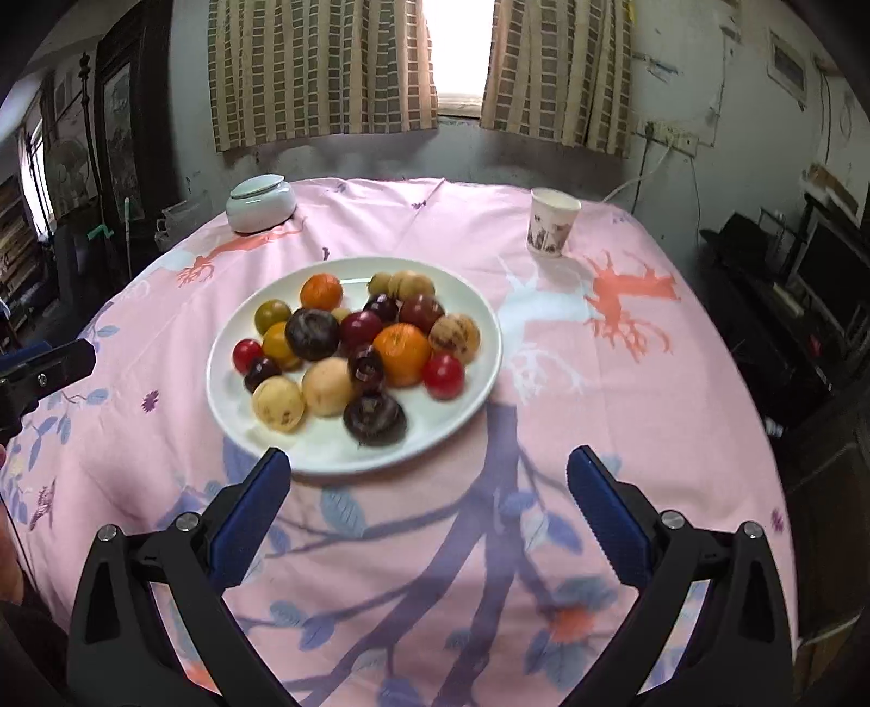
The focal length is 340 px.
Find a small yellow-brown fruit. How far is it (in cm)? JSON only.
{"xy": [454, 335], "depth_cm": 25.5}
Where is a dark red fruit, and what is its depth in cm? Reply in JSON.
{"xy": [249, 349], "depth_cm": 25.5}
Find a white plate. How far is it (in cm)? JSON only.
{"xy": [321, 447], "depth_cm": 22.3}
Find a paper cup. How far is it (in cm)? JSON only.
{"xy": [554, 209], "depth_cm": 38.0}
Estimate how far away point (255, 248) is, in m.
0.461
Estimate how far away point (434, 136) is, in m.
0.968
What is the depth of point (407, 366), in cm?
24.7
